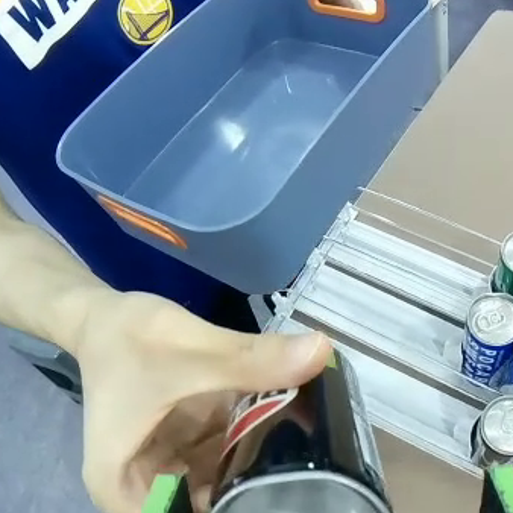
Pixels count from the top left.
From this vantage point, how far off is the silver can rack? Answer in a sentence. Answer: I'd estimate 644mm.
